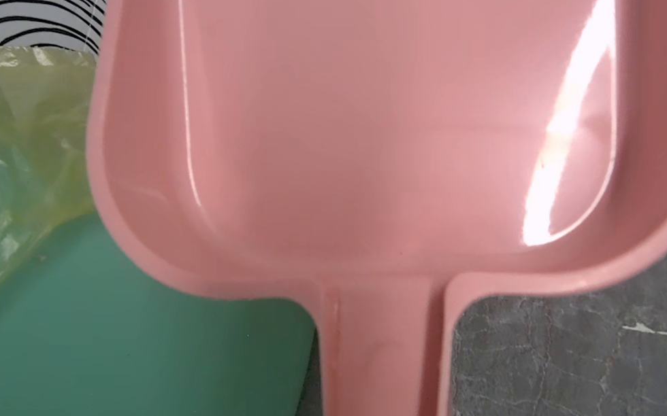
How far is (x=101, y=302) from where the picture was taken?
0.602 ft

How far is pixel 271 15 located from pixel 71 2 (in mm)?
509

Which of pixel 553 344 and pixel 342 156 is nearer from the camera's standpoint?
pixel 342 156

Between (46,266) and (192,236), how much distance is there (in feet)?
0.240

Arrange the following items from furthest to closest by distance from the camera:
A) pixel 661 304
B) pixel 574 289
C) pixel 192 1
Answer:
1. pixel 661 304
2. pixel 192 1
3. pixel 574 289

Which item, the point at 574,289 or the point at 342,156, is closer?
the point at 574,289

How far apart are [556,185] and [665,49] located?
0.126 ft

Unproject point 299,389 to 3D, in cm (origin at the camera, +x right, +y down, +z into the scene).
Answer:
(-2.3, 12.5, 33.8)

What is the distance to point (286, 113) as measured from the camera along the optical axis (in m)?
0.133

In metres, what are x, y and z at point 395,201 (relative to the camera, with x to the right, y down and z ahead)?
(0.018, -0.002, 0.125)

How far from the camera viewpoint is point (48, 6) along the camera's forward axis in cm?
52.8

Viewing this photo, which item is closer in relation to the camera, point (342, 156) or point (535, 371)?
point (342, 156)

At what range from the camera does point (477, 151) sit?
120 millimetres

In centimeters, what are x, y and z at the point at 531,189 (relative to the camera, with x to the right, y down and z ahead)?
(5.4, -0.5, 11.6)

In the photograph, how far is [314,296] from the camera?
3.55 inches

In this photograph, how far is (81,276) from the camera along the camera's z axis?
0.177 metres

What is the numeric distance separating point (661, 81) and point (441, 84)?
5.4 centimetres

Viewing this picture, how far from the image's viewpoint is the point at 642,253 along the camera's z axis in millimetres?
80

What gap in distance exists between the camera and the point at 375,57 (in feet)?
0.420

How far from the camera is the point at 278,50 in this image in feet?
0.441

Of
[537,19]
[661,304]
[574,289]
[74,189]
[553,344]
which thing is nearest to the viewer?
[574,289]

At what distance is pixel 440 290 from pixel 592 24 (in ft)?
0.267
